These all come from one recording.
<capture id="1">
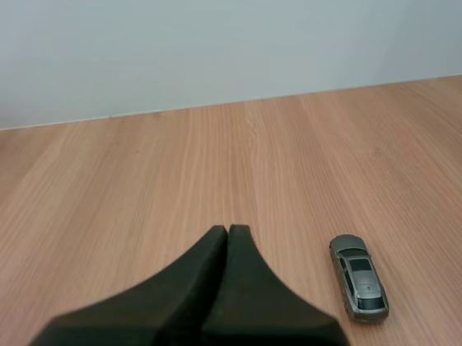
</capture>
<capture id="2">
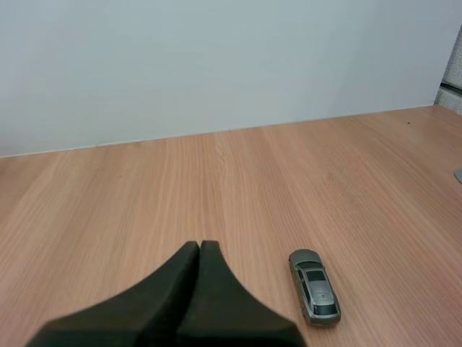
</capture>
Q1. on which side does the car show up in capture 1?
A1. right

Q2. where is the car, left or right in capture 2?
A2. right

